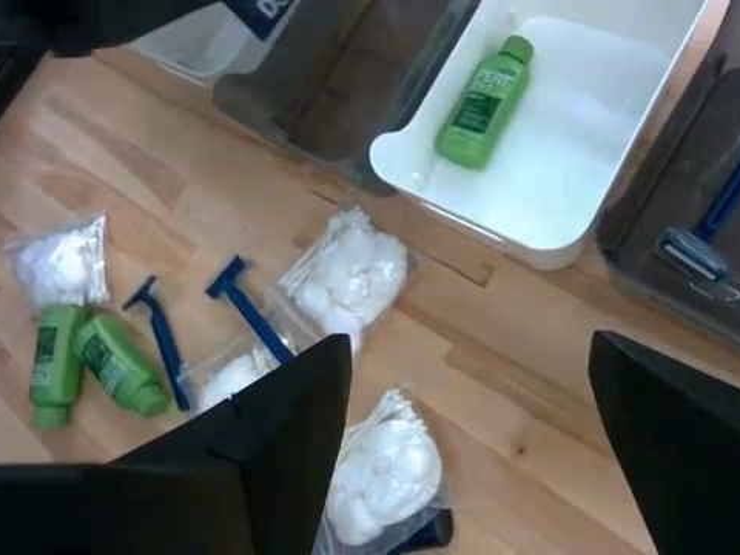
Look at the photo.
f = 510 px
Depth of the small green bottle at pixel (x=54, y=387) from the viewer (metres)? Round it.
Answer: Around 0.40 metres.
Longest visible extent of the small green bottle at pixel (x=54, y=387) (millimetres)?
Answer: Best guess, 99 millimetres.
